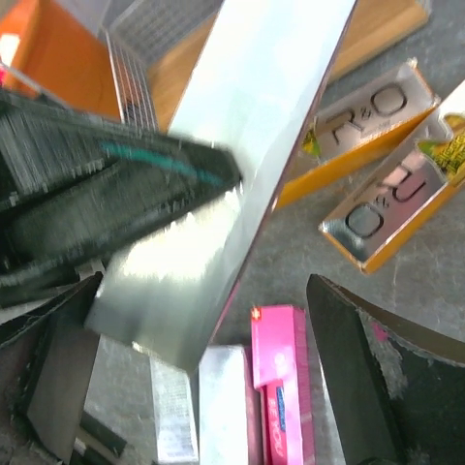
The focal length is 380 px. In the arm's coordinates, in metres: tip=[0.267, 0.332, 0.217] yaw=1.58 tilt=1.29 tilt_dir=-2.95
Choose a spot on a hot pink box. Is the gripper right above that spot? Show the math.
Hot pink box: at (281, 368)
Going straight down, the gripper lands at: (206, 286)
Offset right in the picture ~ -0.041 m, after correcting for the viewing angle (in raw pixels, the point is right of the landing spot)
Offset up in the picture ~ -0.027 m
Picture right, in the arm's axes = (cos(yaw), sin(yaw)) = (cos(1.58), sin(1.58)) = (-0.009, 1.000)
Picture up, in the arm's axes = (-sin(yaw), cos(yaw)) = (-1.000, -0.009)
Move = offset right * picture right + offset up * picture up = -0.041 * (-0.009, 1.000) + (-0.027) * (-1.000, -0.009) = (0.027, -0.041) m
New position = tip + move = (0.267, 0.332) + (0.027, -0.041) = (0.294, 0.291) m
Length of the move = sqrt(0.027**2 + (-0.041)**2) = 0.049 m
Lined up (within 0.02 m)? 0.049 >= 0.02, so no
